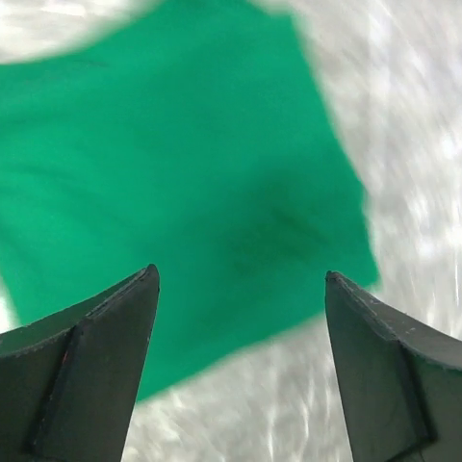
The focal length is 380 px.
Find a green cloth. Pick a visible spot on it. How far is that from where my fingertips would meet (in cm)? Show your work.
Where the fingertips would meet: at (240, 278), depth ≈ 14.9 cm
Green cloth: at (172, 144), depth ≈ 22.7 cm
Ahead = object depth − fingertip depth = 22.7 − 14.9 = 7.8 cm
Right of the fingertips ≈ -4.4 cm
Down from the fingertips ≈ -7.1 cm
Straight-line distance = √(ahead² + right² + down²) = √(7.8² + (-4.4)² + (-7.1)²) = 11.4 cm
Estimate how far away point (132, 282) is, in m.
0.12
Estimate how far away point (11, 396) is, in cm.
6.1
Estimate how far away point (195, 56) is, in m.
0.23
